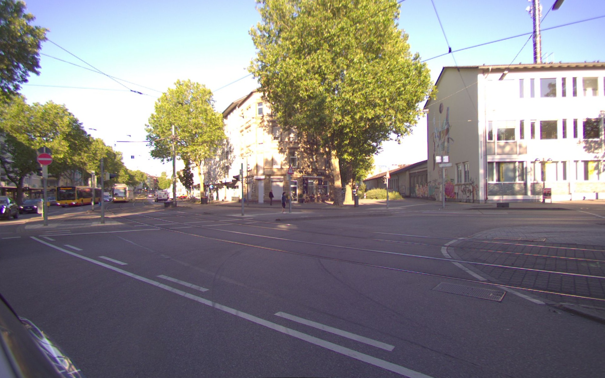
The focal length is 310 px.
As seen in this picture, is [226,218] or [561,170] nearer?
[226,218]

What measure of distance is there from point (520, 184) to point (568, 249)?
25.1 m

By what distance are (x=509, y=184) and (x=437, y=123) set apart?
12.7 metres

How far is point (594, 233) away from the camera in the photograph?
1000cm

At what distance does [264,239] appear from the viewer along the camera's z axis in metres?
10.6

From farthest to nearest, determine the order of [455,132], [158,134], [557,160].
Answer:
[158,134]
[455,132]
[557,160]

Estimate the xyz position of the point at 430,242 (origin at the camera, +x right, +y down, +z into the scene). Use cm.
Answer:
(389, 155, 919)

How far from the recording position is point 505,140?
1134 inches

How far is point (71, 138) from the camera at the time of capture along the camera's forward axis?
5441 centimetres

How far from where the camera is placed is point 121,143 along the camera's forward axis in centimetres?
3192

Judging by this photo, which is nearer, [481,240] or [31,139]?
[481,240]

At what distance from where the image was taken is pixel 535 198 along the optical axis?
93.5ft

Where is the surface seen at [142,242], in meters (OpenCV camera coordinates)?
(-4.91, 1.68, 9.96)

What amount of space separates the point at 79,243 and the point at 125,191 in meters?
55.1

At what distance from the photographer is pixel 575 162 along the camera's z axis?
28.8 meters

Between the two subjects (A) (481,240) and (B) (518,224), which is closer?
(A) (481,240)

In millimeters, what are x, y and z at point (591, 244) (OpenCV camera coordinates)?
(7816, 1459, 8353)

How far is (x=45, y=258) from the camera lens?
24.3 feet

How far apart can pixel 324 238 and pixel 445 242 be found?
3.63 metres

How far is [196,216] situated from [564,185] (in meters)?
32.1

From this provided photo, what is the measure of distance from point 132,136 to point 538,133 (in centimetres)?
3392

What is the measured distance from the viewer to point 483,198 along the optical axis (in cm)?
2878

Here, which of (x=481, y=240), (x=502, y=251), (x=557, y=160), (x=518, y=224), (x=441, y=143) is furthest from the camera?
(x=441, y=143)
